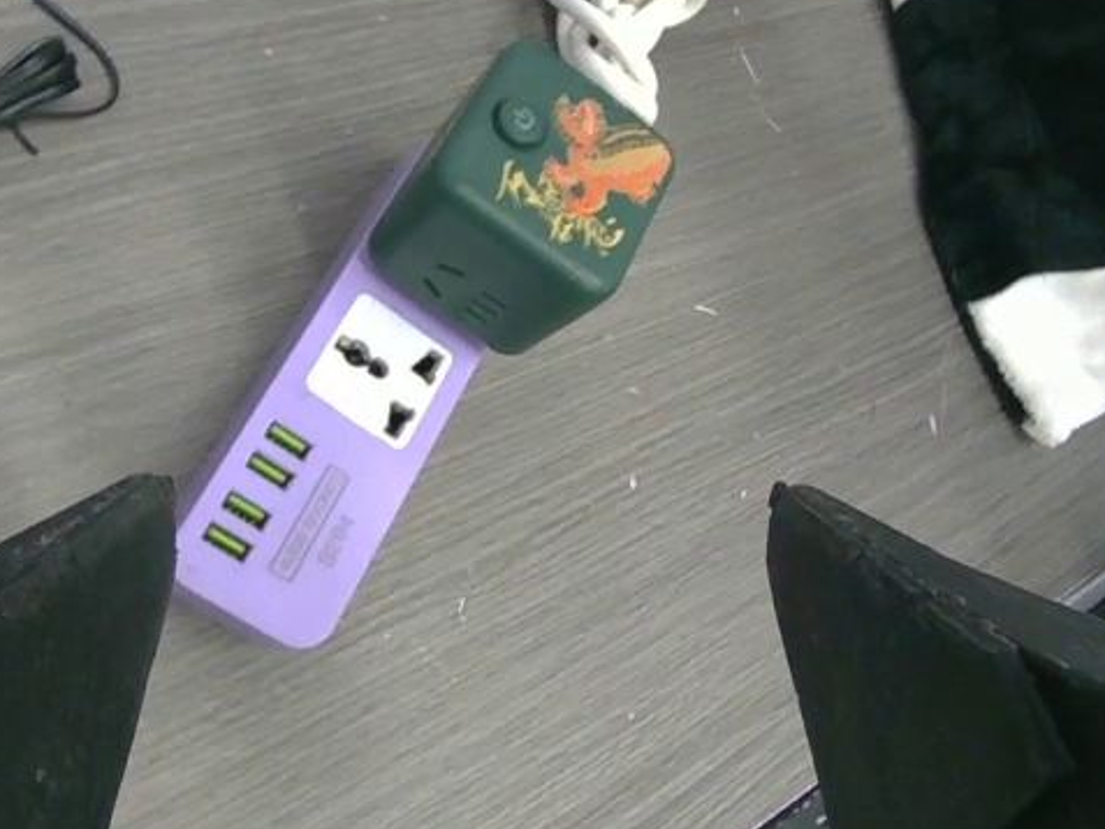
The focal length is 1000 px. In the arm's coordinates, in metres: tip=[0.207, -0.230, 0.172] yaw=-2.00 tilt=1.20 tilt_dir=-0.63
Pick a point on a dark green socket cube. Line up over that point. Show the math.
Dark green socket cube: pixel (517, 218)
Going straight down, the gripper lands at: (250, 570)
Offset right in the image ≈ 0.043 m
Offset up in the image ≈ 0.081 m
Image right, in the arm's axes = (cos(yaw), sin(yaw)) = (cos(-2.00), sin(-2.00)) = (-0.416, -0.909)
Image up, in the arm's axes = (-sin(yaw), cos(yaw)) = (0.909, -0.416)
Move = offset right * image right + offset up * image up = 0.043 * (-0.416, -0.909) + 0.081 * (0.909, -0.416) = (0.056, -0.073) m
Goal = tip + move = (0.207, -0.230) + (0.056, -0.073) = (0.263, -0.303) m
Length of the move = sqrt(0.056^2 + (-0.073)^2) = 0.092 m
Already lined up (within 0.02 m)? 0.092 >= 0.02, so no
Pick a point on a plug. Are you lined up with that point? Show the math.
Plug: pixel (299, 492)
Going straight down, the gripper lands at: (250, 570)
Offset right in the image ≈ 0.012 m
Offset up in the image ≈ 0.022 m
Image right, in the arm's axes = (cos(yaw), sin(yaw)) = (cos(-2.00), sin(-2.00)) = (-0.416, -0.909)
Image up, in the arm's axes = (-sin(yaw), cos(yaw)) = (0.909, -0.416)
Move = offset right * image right + offset up * image up = 0.012 * (-0.416, -0.909) + 0.022 * (0.909, -0.416) = (0.015, -0.020) m
Goal = tip + move = (0.207, -0.230) + (0.015, -0.020) = (0.222, -0.250) m
Length of the move = sqrt(0.015^2 + (-0.020)^2) = 0.025 m
Lined up (within 0.02 m)? 0.025 >= 0.02, so no
